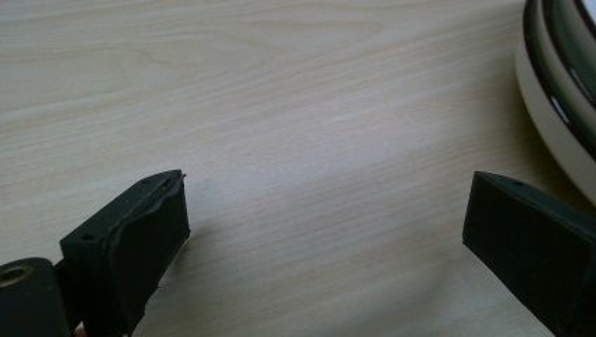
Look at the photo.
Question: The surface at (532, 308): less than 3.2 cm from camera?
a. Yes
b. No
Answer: b. No

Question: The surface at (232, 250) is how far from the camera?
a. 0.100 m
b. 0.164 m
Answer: a. 0.100 m

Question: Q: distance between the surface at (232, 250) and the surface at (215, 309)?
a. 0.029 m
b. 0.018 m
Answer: b. 0.018 m

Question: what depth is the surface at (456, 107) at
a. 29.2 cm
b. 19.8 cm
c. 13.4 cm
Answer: c. 13.4 cm

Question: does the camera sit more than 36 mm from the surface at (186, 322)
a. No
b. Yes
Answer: b. Yes

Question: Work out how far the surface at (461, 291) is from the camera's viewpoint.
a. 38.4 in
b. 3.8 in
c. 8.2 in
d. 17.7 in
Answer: b. 3.8 in

